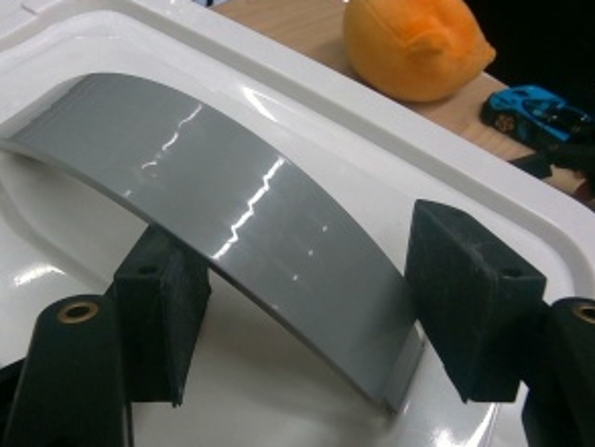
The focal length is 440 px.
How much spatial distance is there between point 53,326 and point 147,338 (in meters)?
0.015

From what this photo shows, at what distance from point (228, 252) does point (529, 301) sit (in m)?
0.053

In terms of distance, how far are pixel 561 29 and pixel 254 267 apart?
47.75 inches

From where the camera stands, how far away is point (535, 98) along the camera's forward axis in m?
0.452

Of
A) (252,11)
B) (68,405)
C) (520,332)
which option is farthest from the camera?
(252,11)

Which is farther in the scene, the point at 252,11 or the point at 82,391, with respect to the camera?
the point at 252,11

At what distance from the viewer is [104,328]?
64 mm

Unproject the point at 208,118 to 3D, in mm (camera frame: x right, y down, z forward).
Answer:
(-19, -22, 93)

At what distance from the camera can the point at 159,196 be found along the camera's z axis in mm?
82

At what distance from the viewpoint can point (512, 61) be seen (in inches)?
44.78

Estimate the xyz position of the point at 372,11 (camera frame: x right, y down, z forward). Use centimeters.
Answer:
(6.9, -19.6, 41.0)

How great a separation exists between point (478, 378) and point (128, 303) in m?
0.065

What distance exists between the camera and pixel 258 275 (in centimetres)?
8.3

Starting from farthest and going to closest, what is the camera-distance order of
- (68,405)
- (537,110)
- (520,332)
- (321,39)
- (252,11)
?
(252,11) → (321,39) → (537,110) → (520,332) → (68,405)

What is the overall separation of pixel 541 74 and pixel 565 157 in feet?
2.972

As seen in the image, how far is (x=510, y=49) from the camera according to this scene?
1.122 m

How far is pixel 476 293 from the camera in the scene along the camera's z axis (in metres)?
0.082

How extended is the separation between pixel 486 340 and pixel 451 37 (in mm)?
381

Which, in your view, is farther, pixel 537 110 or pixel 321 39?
pixel 321 39

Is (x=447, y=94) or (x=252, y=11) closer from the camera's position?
(x=447, y=94)

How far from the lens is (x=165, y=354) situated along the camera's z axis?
73 millimetres

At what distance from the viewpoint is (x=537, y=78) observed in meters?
1.124

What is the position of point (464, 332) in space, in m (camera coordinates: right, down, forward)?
(0.032, 0.021, 0.087)
